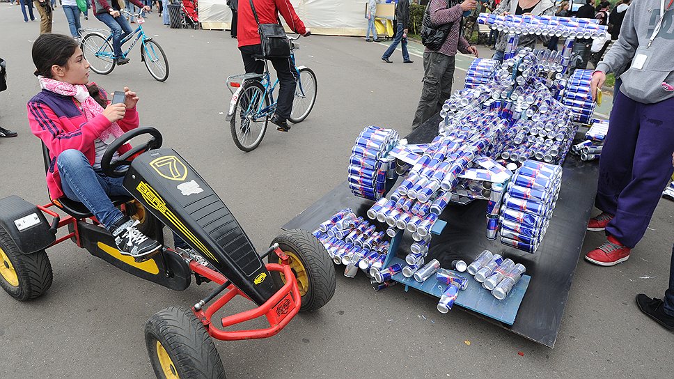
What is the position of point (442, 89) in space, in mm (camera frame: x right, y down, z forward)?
(1353, -1281, 5676)

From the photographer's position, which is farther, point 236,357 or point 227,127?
point 227,127

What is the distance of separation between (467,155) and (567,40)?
2.21 meters

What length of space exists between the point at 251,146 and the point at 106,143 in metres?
2.47

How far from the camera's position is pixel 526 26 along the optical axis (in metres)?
4.05

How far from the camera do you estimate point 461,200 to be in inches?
138

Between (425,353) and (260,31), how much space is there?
12.3 ft

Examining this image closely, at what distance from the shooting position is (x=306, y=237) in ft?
8.39

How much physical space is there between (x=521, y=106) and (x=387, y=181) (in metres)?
1.63

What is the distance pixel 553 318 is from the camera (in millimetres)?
2551

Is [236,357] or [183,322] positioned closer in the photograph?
[183,322]

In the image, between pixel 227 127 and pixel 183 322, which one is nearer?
pixel 183 322

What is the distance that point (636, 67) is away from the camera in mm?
2971

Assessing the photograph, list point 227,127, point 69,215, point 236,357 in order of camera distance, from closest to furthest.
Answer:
point 236,357 → point 69,215 → point 227,127

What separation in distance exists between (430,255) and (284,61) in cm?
309

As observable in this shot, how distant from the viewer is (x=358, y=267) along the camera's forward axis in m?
2.97

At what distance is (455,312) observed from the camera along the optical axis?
279 cm

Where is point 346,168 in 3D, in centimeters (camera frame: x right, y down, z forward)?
(10, -22, 482)

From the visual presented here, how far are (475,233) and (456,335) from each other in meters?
0.97

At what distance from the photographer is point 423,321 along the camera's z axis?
2.72 m

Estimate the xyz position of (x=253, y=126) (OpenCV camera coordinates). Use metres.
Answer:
(-1.00, -0.76, 5.34)

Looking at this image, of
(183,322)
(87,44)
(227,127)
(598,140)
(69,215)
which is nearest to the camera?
(183,322)

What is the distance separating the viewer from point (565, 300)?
267cm
